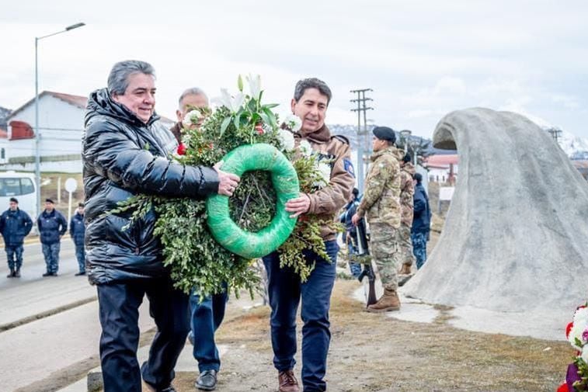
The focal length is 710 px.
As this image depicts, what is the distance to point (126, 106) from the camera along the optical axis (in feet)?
13.5

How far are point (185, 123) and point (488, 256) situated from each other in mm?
6222

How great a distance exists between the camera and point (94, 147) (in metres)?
3.92

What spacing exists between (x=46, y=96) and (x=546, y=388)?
68.8 m

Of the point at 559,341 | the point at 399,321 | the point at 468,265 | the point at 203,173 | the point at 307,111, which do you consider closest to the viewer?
the point at 203,173

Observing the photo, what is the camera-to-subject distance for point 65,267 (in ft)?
60.5

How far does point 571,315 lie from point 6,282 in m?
11.8

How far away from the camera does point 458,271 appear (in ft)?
31.9

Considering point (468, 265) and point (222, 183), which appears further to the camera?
point (468, 265)

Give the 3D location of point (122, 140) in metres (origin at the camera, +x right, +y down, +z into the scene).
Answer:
(-0.95, -0.30, 3.93)

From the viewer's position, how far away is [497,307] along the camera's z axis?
8935 mm

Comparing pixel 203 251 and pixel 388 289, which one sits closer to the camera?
pixel 203 251

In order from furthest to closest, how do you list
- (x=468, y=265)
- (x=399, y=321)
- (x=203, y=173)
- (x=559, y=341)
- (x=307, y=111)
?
(x=468, y=265) → (x=399, y=321) → (x=559, y=341) → (x=307, y=111) → (x=203, y=173)

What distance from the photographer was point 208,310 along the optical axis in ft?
17.5

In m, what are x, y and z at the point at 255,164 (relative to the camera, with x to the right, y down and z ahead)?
(-0.22, -0.18, 4.12)

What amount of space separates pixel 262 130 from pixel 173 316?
1255 mm

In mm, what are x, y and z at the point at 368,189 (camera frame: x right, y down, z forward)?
(960, -90, 9182)

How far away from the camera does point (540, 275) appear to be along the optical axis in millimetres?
9168

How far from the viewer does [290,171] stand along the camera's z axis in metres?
4.20

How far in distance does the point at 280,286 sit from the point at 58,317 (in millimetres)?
6672

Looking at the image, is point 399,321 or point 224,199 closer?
point 224,199

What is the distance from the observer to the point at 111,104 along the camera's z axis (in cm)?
409

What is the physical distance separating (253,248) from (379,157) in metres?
5.36
